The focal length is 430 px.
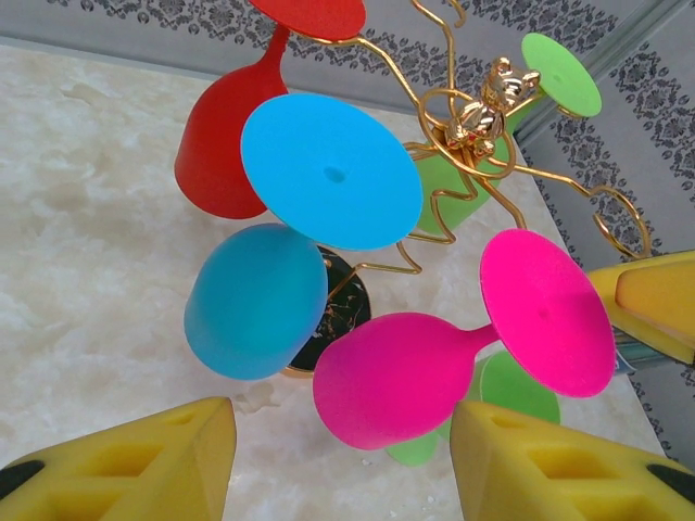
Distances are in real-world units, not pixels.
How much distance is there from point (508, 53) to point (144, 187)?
2.019 feet

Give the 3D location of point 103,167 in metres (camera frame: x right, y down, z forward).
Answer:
(-0.255, -0.104, 0.457)

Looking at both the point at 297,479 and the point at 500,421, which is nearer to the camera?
the point at 500,421

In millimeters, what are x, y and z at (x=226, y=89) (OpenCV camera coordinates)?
(-72, -110, 267)

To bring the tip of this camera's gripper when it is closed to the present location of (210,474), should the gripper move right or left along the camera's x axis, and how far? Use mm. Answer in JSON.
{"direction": "left", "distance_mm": 25}

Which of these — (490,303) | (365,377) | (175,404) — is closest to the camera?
(490,303)

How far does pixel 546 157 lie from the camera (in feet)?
2.830

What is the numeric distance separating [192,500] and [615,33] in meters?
0.910

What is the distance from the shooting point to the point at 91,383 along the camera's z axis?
0.364m

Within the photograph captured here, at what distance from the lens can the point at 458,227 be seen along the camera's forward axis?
654 mm

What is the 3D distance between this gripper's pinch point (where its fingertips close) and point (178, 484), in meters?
0.039

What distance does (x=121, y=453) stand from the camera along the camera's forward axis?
7.1cm

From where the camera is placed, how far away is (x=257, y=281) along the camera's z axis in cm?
21.3

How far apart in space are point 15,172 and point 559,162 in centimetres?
87.1

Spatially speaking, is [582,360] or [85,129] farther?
[85,129]

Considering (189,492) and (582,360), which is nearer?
(189,492)

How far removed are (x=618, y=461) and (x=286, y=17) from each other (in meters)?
0.213

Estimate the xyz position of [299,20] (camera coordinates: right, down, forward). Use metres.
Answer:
(-0.020, -0.118, 0.205)

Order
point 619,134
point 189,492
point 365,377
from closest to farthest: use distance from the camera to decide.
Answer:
1. point 189,492
2. point 365,377
3. point 619,134

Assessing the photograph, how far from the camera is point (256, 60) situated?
61.3 centimetres

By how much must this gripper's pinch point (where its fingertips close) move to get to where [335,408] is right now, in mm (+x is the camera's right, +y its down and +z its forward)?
(-4, 58, 177)

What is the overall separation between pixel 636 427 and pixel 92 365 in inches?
28.18

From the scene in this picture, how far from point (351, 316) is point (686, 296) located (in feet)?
1.141

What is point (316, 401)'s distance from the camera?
0.954ft

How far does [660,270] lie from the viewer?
0.161 m

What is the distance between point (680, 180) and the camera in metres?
0.658

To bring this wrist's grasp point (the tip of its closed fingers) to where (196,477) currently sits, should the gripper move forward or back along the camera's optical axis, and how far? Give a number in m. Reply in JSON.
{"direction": "back", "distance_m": 0.023}
